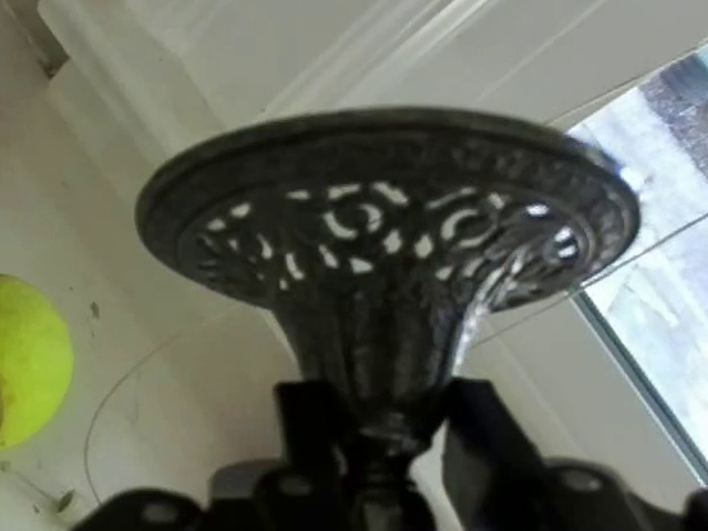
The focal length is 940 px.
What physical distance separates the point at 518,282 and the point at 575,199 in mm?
18

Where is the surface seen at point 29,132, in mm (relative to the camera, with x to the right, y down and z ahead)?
(-156, -65, 438)

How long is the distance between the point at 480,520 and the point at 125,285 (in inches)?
12.36

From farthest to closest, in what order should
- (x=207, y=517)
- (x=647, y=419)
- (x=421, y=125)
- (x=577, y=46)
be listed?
1. (x=647, y=419)
2. (x=577, y=46)
3. (x=421, y=125)
4. (x=207, y=517)

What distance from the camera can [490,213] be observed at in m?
0.155

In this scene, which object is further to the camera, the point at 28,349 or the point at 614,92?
the point at 614,92

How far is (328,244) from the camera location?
0.156 meters

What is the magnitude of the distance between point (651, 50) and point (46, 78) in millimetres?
280

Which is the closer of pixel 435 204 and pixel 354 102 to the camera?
pixel 435 204

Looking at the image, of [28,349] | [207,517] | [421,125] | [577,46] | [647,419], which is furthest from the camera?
[647,419]

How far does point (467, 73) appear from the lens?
1.383 ft

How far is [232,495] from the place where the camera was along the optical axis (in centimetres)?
14.0

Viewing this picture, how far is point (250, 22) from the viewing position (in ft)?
1.327

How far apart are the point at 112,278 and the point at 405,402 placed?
11.57 inches

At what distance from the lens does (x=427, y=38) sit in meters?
0.400

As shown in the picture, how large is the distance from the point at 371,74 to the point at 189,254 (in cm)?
25.6

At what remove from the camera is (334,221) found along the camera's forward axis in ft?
0.504

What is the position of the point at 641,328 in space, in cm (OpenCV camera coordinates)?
(13.8, 3.2, 48.2)

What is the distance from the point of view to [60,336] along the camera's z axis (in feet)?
1.048

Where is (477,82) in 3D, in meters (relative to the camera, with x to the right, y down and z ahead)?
(0.052, -0.079, 0.424)

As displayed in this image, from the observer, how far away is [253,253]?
0.525 ft

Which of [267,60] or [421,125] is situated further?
[267,60]
